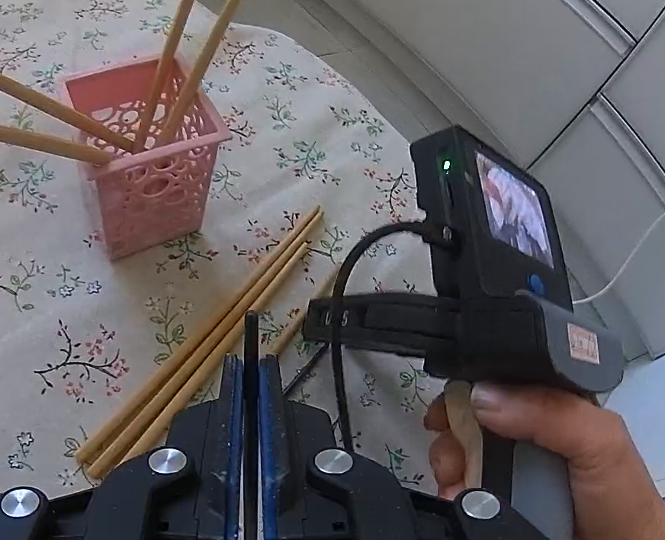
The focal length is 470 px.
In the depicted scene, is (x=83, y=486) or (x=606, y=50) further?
(x=606, y=50)

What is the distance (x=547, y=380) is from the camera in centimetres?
14.1

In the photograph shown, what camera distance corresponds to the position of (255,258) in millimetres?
316

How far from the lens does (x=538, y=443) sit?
0.490 feet

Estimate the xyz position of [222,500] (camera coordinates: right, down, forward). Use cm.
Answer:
(-1.8, 4.1, 7.4)

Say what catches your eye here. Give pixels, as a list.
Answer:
- thin dark chopstick [251,435]

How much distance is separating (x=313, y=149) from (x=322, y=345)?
169 mm

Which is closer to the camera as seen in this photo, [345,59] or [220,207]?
[220,207]

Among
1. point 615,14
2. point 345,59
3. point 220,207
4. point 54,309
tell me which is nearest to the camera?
point 54,309

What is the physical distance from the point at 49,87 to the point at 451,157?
12.56 inches

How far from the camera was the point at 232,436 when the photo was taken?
88mm

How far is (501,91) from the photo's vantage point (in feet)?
2.51

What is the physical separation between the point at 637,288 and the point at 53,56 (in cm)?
90.1

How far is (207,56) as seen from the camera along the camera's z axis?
0.22m

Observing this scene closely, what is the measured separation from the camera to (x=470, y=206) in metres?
0.18

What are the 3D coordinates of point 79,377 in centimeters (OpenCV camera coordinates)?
(-14.4, 6.4, 23.9)

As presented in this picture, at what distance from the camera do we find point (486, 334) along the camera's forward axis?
0.15 meters

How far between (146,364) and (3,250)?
0.409ft
